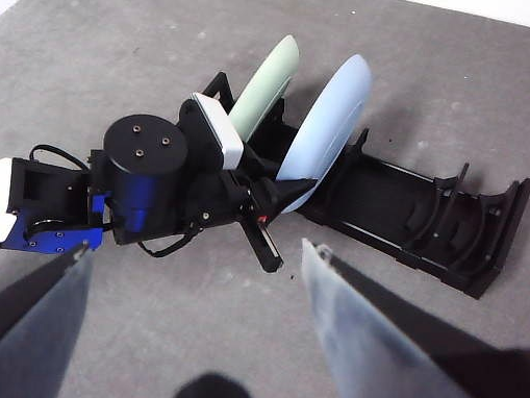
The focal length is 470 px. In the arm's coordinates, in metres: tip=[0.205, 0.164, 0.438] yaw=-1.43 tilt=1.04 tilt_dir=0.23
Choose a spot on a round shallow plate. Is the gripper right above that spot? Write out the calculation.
Round shallow plate: pixel (328, 124)
Spot straight below the gripper: below the image
Offset right in the image ≈ 0.079 m
Offset up in the image ≈ 0.218 m
Image right, in the arm's axes = (cos(yaw), sin(yaw)) = (cos(-1.43), sin(-1.43)) = (0.140, -0.990)
Image up, in the arm's axes = (-sin(yaw), cos(yaw)) = (0.990, 0.140)
Move = offset right × image right + offset up × image up = 0.079 × (0.140, -0.990) + 0.218 × (0.990, 0.140) = (0.227, -0.048) m
Goal = tip + move = (0.205, 0.164) + (0.227, -0.048) = (0.432, 0.116) m
Distance to move = √(0.227² + (-0.048)²) = 0.232 m
Lined up (within 0.02 m)? 0.232 ≥ 0.02, so no
